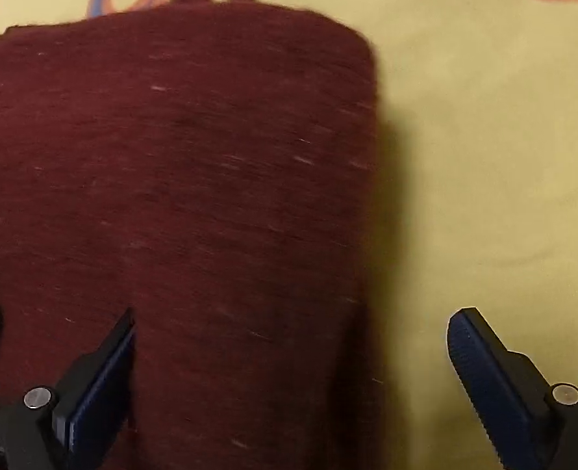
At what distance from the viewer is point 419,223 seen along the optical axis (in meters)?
0.15

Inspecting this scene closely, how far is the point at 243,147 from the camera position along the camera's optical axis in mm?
114

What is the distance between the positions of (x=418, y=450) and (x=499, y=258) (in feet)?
0.27

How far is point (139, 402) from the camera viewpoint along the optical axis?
97mm

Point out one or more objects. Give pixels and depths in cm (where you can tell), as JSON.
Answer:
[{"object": "yellow cloth", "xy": [575, 145], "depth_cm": 13.2}, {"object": "maroon knit garment", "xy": [159, 197]}]

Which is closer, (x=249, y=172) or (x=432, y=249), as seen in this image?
(x=249, y=172)

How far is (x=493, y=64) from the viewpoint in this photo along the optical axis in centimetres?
14.5

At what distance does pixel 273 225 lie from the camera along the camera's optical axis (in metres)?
0.11

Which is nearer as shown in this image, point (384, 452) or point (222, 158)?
point (222, 158)

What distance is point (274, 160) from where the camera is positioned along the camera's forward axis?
0.371 ft

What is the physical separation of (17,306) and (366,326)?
14.6cm

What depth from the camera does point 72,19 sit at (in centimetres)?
24.0

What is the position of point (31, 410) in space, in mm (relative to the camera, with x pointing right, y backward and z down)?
(-51, -63, 36)

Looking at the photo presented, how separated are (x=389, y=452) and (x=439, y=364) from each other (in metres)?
0.04

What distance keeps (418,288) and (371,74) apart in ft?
0.26

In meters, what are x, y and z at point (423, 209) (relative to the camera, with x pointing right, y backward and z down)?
(0.052, -0.150, -0.009)

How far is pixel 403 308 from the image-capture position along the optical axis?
0.15 meters
